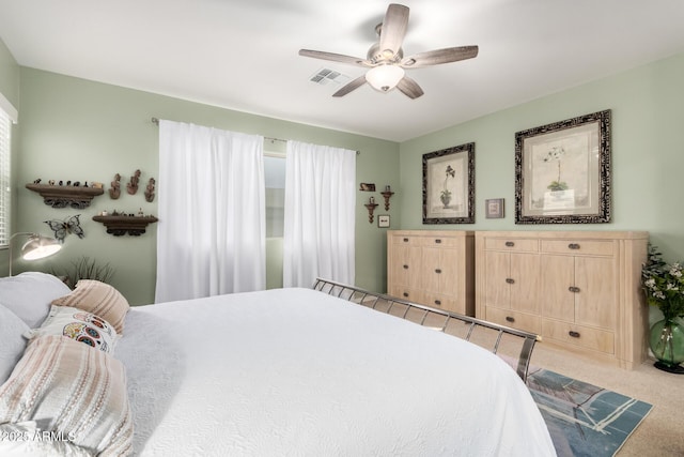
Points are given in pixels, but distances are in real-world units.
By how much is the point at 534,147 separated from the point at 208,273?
3.89m

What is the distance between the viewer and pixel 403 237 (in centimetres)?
441

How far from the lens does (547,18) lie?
2.09 m

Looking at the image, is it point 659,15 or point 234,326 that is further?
point 659,15

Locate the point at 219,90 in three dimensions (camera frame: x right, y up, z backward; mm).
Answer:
(-1253, 1412, -3148)

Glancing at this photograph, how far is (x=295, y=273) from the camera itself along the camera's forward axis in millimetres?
4012

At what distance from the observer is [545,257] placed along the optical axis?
9.82 ft

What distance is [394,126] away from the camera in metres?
4.32

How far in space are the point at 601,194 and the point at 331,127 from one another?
3.17m

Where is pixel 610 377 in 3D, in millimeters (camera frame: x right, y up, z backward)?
(2092, -1156, -2393)

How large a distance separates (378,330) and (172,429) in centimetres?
100

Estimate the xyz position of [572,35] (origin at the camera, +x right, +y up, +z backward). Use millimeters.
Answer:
(1705, 1424, -2275)

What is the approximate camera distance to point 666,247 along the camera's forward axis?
8.63 feet

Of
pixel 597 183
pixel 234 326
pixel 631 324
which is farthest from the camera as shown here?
pixel 597 183

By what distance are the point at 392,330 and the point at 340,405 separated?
2.29ft

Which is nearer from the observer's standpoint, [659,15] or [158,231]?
[659,15]

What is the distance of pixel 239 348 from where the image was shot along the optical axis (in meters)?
1.36

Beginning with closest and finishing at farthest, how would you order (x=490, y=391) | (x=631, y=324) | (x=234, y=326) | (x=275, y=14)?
(x=490, y=391)
(x=234, y=326)
(x=275, y=14)
(x=631, y=324)

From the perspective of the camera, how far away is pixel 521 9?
78.2 inches

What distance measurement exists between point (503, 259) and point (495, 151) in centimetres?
140

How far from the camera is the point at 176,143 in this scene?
324 cm

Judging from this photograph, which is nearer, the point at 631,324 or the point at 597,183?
the point at 631,324

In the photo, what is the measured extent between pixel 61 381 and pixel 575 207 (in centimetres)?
394
